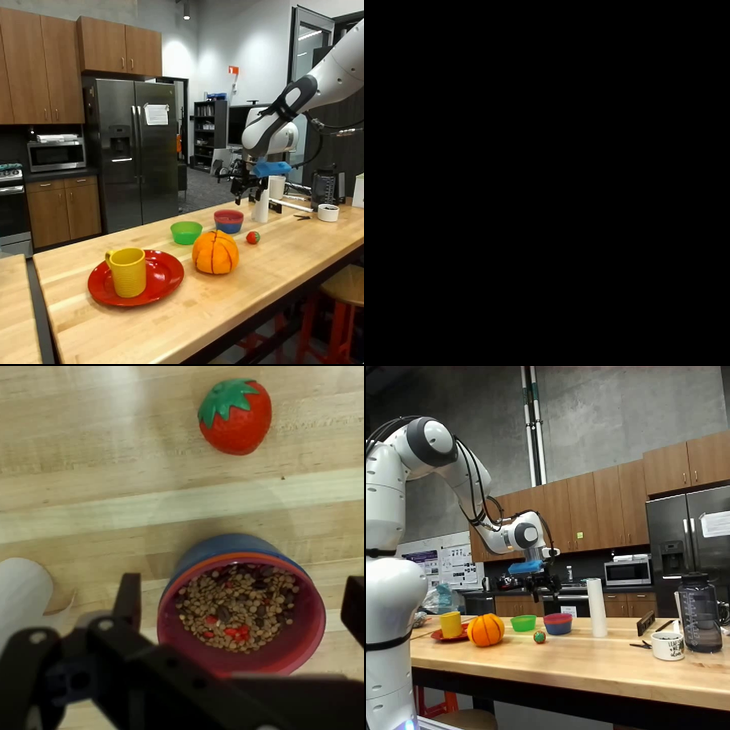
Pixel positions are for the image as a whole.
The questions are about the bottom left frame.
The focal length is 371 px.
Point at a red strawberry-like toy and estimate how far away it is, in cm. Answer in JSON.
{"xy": [238, 419], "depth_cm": 21.0}
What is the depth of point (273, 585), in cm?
28.2
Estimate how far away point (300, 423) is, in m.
0.255
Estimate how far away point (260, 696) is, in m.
0.086
